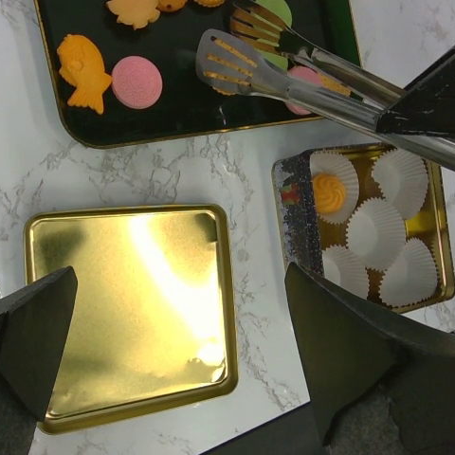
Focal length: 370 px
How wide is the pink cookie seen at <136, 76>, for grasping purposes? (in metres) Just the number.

0.043

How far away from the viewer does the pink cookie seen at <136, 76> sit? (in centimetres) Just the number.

31.7

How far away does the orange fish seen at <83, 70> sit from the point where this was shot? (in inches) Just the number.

11.6

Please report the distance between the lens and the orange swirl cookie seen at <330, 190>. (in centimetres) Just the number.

36.9

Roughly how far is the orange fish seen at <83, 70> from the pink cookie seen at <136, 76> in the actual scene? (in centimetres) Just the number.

4.5

